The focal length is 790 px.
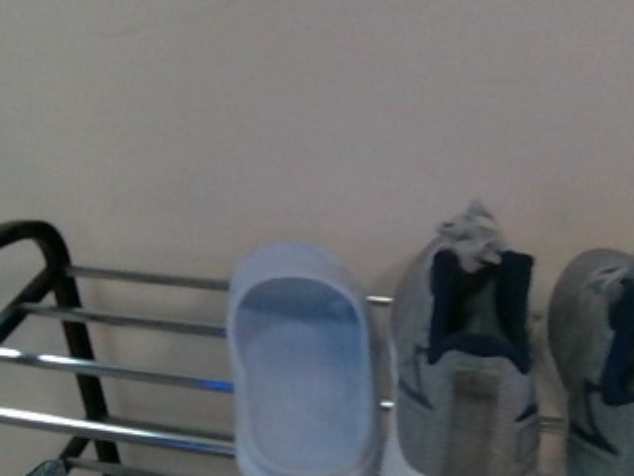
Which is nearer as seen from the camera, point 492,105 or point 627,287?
point 627,287

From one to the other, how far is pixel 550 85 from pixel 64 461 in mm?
532

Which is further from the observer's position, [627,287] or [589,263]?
[589,263]

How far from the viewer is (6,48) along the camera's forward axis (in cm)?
58.2

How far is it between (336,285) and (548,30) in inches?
8.13

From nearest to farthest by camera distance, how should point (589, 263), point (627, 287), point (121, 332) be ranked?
1. point (627, 287)
2. point (589, 263)
3. point (121, 332)

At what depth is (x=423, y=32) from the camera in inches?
20.32

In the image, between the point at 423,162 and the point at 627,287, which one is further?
the point at 423,162

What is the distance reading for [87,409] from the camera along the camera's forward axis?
0.695 meters

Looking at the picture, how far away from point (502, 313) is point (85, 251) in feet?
1.216

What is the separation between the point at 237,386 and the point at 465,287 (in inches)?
6.52

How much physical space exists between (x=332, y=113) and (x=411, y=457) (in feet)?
0.846

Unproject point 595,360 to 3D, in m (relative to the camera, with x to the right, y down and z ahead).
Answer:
(0.141, 0.062, 0.391)

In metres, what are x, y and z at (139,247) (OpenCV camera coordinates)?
(-0.141, 0.009, 0.632)

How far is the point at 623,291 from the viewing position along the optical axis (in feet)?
1.332

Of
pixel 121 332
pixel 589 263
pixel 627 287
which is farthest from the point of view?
pixel 121 332

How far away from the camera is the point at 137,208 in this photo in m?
0.616

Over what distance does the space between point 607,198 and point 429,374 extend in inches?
8.98

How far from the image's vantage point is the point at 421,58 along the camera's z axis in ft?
1.716

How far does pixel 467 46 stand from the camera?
0.514m

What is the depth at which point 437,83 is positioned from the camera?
52.8 centimetres

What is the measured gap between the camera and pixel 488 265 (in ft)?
1.463

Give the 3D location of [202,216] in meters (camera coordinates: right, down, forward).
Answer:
(-0.087, -0.015, 0.607)
